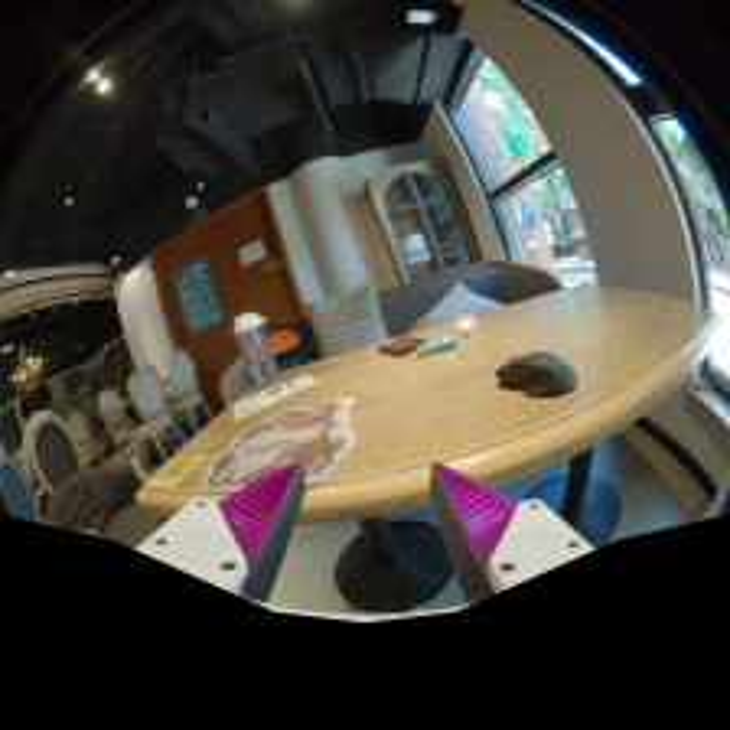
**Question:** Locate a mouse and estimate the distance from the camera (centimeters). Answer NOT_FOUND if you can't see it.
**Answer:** [539, 376], 30 centimetres

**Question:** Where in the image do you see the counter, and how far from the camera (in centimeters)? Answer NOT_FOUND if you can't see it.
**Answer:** [490, 425], 28 centimetres

